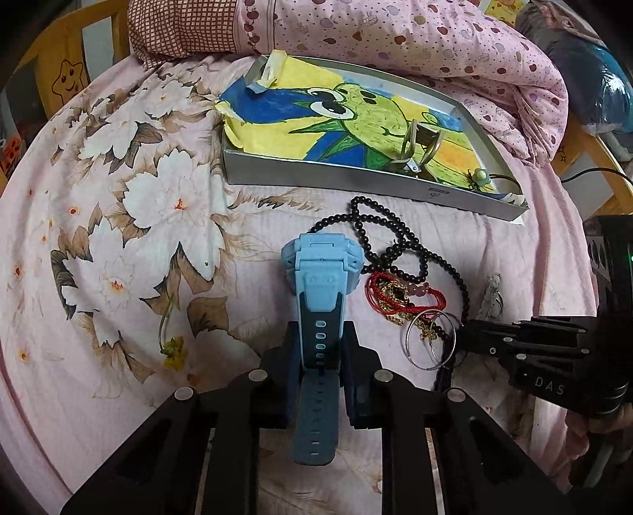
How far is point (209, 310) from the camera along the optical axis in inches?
5.03

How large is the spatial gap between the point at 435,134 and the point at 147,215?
0.248 metres

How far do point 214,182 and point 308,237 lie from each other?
0.109 metres

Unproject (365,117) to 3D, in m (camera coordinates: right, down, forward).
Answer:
(0.059, -0.187, 0.259)

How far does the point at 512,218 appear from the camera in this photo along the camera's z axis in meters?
0.236

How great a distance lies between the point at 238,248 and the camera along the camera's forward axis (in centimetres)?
15.4

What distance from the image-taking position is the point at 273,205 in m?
0.175

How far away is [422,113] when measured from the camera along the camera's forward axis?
304 mm

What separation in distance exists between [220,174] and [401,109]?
0.283 meters

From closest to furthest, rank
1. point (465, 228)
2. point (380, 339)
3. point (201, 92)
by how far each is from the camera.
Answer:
1. point (380, 339)
2. point (465, 228)
3. point (201, 92)

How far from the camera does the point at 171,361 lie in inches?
4.40

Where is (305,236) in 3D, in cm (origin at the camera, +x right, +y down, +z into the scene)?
(-0.6, -1.4, 11.4)

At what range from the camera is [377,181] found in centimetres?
18.4

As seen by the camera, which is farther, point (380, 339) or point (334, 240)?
point (380, 339)

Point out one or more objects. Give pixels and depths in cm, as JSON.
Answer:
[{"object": "bedspread", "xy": [118, 245], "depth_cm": 13.2}, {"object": "blue watch", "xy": [319, 301], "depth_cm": 10.7}]

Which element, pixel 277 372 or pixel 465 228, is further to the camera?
pixel 465 228

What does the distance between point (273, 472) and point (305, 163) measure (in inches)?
7.78

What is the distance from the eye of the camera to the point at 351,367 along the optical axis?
3.24 inches
